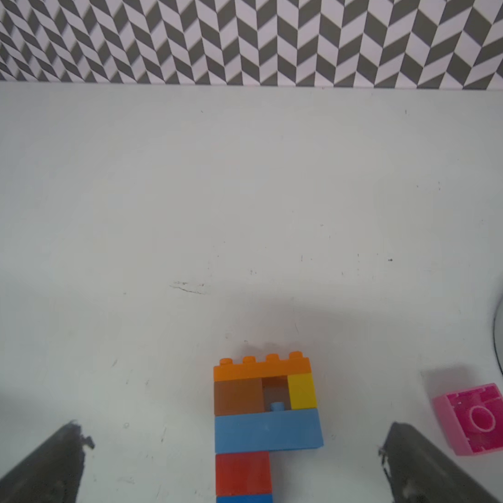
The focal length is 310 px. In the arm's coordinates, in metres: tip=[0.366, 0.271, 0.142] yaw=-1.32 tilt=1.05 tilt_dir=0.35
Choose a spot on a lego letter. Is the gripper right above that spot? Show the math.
Lego letter: at (265, 427)
Going straight down, the gripper lands at: (255, 457)
Offset right in the picture: about 0.007 m
Offset up in the picture: about 0.014 m
Picture right, in the arm's axes = (cos(yaw), sin(yaw)) = (cos(-1.32), sin(-1.32)) = (0.248, -0.969)
Picture up, in the arm's axes = (-sin(yaw), cos(yaw)) = (0.969, 0.248)
Move = offset right * picture right + offset up * picture up = 0.007 * (0.248, -0.969) + 0.014 * (0.969, 0.248) = (0.015, -0.003) m
Goal = tip + move = (0.366, 0.271) + (0.015, -0.003) = (0.381, 0.268) m
Distance to move = sqrt(0.015^2 + (-0.003)^2) = 0.015 m
Lined up (within 0.02 m)? 0.015 < 0.02, so yes
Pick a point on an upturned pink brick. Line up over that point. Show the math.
Upturned pink brick: at (479, 419)
Going straight down, the gripper lands at: (255, 457)
Offset right in the picture: about 0.131 m
Offset up in the picture: about 0.019 m
Picture right, in the arm's axes = (cos(yaw), sin(yaw)) = (cos(-1.32), sin(-1.32)) = (0.248, -0.969)
Picture up, in the arm's axes = (-sin(yaw), cos(yaw)) = (0.969, 0.248)
Move = offset right * picture right + offset up * picture up = 0.131 * (0.248, -0.969) + 0.019 * (0.969, 0.248) = (0.051, -0.122) m
Goal = tip + move = (0.366, 0.271) + (0.051, -0.122) = (0.417, 0.149) m
Distance to move = sqrt(0.051^2 + (-0.122)^2) = 0.132 m
Already lined up (within 0.02 m)? 0.132 >= 0.02, so no
